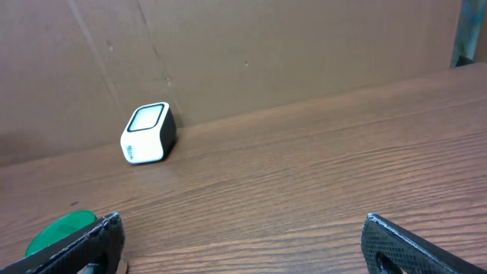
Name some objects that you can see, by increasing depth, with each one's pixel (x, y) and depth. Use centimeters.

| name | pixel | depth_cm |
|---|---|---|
| green round lid container | [71, 222] | 26.2 |
| white and black cube device | [149, 135] | 48.8 |

